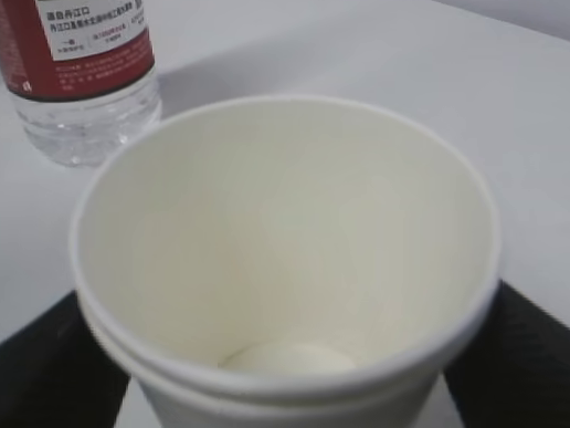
pointing at the bottle at column 59, row 0: required horizontal and vertical move
Answer in mm.
Jog 81 millimeters left and 50 millimeters up.

How far ahead of the fingertips, along the gripper's axis, is the bottle at column 59, row 0? Answer in mm.
About 112 millimeters, forward only.

